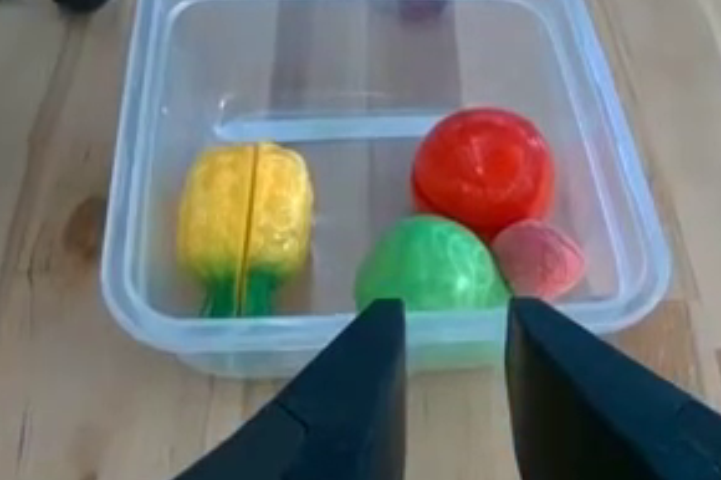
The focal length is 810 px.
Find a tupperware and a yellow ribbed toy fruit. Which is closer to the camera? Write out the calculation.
Tupperware: pixel (312, 50), depth ≈ 34.5 cm
Yellow ribbed toy fruit: pixel (244, 212), depth ≈ 27.1 cm
Comparison: 27.1 < 34.5
Closer to the camera: yellow ribbed toy fruit
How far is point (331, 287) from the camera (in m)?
0.298
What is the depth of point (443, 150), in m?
0.292
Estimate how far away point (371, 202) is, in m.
0.322
